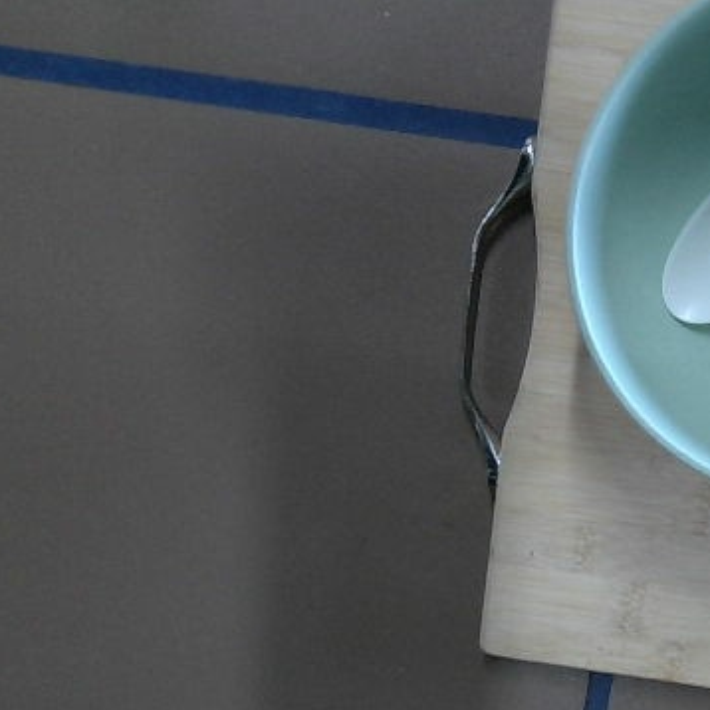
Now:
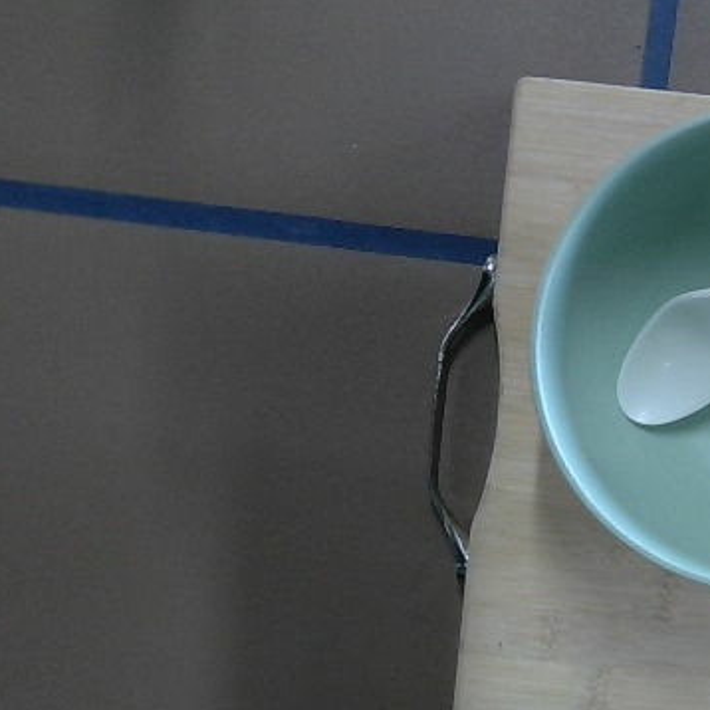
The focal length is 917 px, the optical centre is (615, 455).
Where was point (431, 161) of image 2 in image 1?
[468, 32]
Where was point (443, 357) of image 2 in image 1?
[477, 248]
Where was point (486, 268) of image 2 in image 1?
[525, 151]
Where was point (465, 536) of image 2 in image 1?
[497, 440]
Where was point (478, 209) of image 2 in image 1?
[519, 86]
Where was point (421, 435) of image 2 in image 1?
[453, 332]
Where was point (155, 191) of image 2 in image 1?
[177, 63]
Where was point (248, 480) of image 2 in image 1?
[275, 375]
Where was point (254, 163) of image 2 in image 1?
[280, 33]
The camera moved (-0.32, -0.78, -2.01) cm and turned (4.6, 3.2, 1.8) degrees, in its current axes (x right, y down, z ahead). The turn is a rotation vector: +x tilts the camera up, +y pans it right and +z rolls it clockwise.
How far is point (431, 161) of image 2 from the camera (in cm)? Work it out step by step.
Same point in image 1: (468, 32)
Lens distortion: small
With the camera's turn undone = (468, 32) rotated by (-4.6, -3.2, -1.8) degrees = (409, 120)
Disparity in y = 120 - 161 = -41 px
Pixels from centre = 120 - 455 = -335 px
Depth = (focal length × move down - pixels from centre × move ahead) / disparity = (917 × (-0.78) - (-335) × (-2.01)) / (-41) = (-715.26 - 673.35) / (-41) = -1388.61 / (-41) = 33.9 cm
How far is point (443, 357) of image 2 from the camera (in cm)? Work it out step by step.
Same point in image 1: (477, 248)
Lens distortion: small
With the camera's turn undone = (477, 248) rotated by (-4.6, -3.2, -1.8) degrees = (421, 328)
Disparity in y = 328 - 357 = -29 px
Pixels from centre = 328 - 455 = -127 px
Depth = (focal length × move down - pixels from centre × move ahead) / disparity = (917 × (-0.78) - (-127) × (-2.01)) / (-29) = (-715.26 - 255.27) / (-29) = -970.53 / (-29) = 33.5 cm
